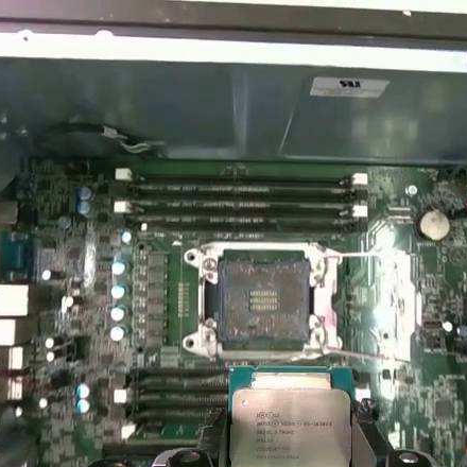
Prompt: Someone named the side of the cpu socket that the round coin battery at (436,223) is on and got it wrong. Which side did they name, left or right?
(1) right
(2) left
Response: 2

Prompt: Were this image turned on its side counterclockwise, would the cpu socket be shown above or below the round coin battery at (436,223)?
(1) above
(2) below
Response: 2

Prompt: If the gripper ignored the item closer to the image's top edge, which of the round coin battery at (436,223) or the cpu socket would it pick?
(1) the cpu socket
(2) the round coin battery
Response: 1

